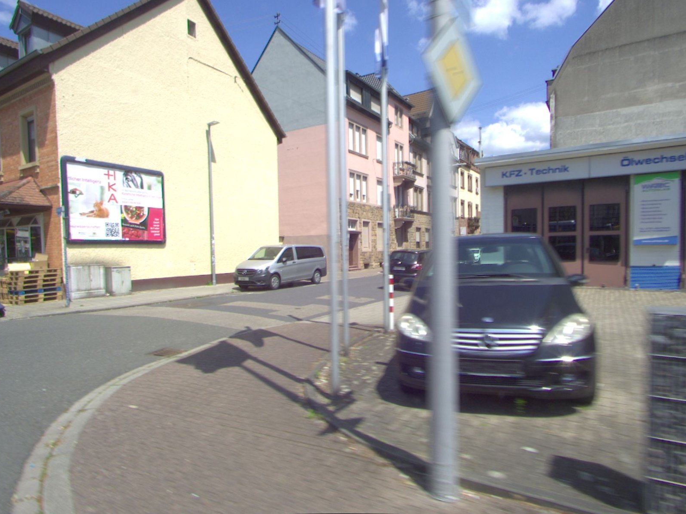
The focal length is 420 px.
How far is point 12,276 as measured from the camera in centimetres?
1351

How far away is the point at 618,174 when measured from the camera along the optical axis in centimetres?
1198

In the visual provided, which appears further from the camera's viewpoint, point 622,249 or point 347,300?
point 622,249

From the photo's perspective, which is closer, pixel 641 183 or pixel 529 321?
pixel 529 321

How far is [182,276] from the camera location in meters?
18.1

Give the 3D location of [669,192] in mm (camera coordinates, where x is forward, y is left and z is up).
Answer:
(11462, -8886, 1693)

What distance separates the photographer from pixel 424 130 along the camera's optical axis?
7.88ft

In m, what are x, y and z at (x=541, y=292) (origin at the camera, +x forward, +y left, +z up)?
(3.81, -1.80, -0.31)

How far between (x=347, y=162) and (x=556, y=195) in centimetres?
986

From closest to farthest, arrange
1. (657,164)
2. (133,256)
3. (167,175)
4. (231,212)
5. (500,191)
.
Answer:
(657,164)
(500,191)
(133,256)
(167,175)
(231,212)

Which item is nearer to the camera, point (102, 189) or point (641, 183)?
point (641, 183)

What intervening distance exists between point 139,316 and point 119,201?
7.09m

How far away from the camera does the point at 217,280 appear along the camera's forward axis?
19.8 meters

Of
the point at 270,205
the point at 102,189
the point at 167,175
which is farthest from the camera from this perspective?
the point at 270,205

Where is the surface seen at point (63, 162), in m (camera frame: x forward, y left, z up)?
(14.12, 9.33, 3.04)

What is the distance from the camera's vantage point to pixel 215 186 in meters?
19.7

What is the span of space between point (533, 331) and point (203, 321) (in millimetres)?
8044

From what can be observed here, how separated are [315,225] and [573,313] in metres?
27.4

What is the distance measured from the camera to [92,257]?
49.0 feet

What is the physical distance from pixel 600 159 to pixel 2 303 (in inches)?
668

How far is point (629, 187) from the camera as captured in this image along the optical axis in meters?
12.0

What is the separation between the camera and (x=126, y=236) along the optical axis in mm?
15942

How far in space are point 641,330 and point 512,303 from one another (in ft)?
15.1
